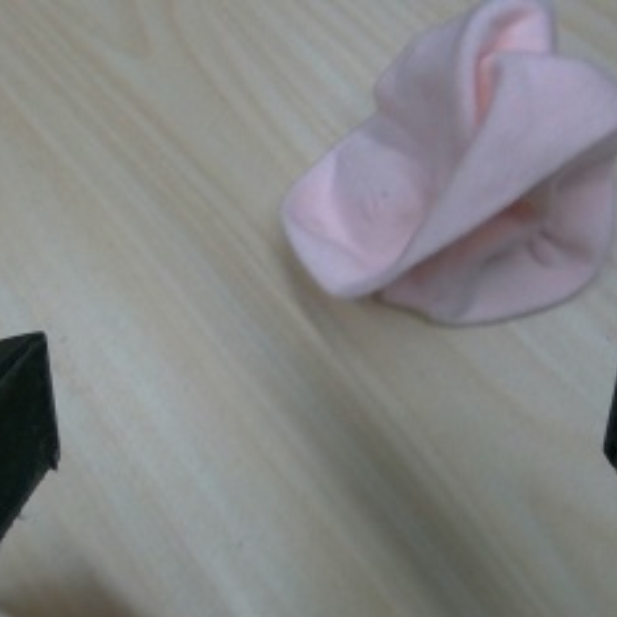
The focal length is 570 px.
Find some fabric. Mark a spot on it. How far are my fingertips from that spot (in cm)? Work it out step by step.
Where the fingertips would meet: pixel (325, 347), depth ≈ 11.2 cm
Fabric: pixel (450, 213), depth ≈ 13.9 cm
Ahead = object depth − fingertip depth = 13.9 − 11.2 = 2.7 cm
Right of the fingertips ≈ 3.3 cm
Down from the fingertips ≈ -3.1 cm
Total distance = √(ahead² + right² + down²) = √(2.7² + 3.3² + (-3.1)²) = 5.3 cm
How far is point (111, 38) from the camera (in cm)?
21.9
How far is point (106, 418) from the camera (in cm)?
18.9
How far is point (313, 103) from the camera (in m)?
0.200
